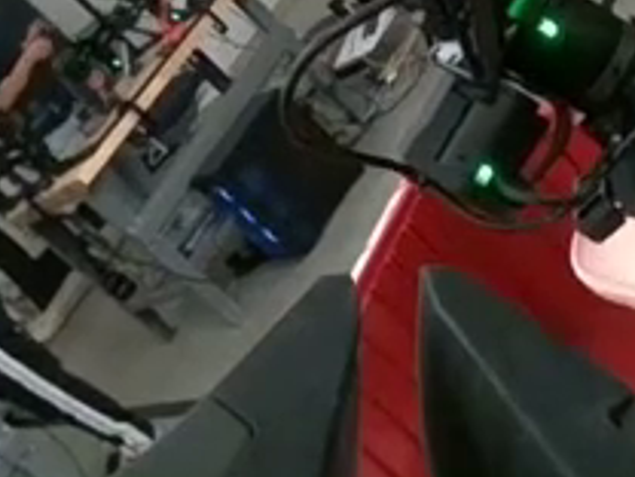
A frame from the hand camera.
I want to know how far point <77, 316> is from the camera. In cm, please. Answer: Roughly 480.4 centimetres
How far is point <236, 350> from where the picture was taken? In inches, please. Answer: Roughly 136.5 inches
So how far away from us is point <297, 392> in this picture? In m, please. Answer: Roughly 0.076 metres
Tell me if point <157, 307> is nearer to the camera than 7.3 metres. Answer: Yes
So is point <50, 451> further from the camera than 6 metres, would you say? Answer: No
